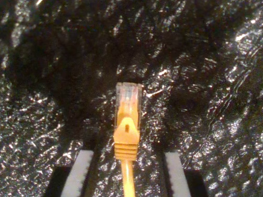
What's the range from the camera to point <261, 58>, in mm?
124 millimetres.
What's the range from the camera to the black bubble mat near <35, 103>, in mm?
127 millimetres.
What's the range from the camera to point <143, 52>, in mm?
118 millimetres.
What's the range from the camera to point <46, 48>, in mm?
113 millimetres.
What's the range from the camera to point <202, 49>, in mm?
119 millimetres.
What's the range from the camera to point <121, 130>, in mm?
123 millimetres.
